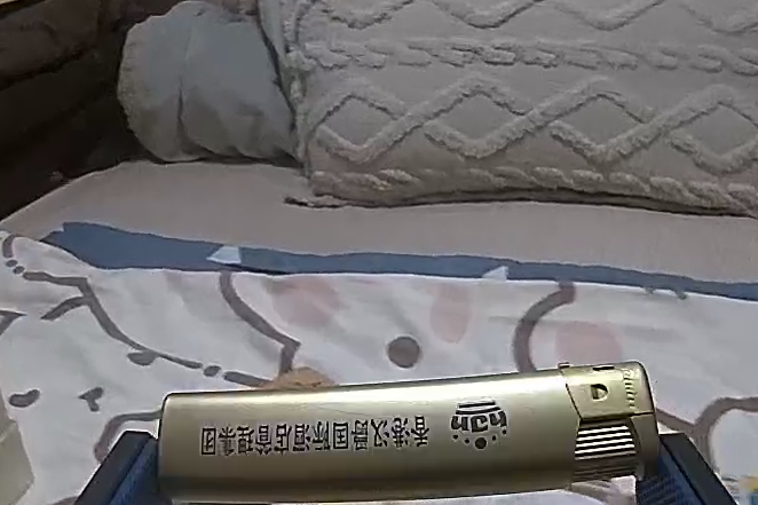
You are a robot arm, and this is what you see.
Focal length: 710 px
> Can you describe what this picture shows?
A gold lighter with dark Chinese lettering, appearing upside down, is held between two dark blue gripper jaws above a bed with cartoon-print bedding and a pale pillow with a raised zigzag pattern.
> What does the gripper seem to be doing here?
Holding a lighter over the bed
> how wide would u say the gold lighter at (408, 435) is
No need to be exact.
19 mm
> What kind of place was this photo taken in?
On or over a bed
